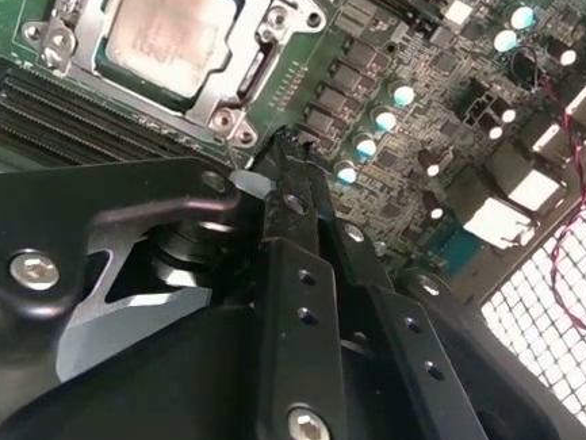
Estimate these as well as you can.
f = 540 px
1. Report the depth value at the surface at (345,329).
10.3cm
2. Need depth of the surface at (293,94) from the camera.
21.8cm
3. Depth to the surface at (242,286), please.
10.0cm
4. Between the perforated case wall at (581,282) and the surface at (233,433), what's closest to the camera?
the surface at (233,433)
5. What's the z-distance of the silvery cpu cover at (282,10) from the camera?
19.3cm
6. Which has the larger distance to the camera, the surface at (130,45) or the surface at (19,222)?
the surface at (130,45)
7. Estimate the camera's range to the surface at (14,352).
6.6cm
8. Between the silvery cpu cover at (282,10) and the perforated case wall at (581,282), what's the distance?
14.3cm
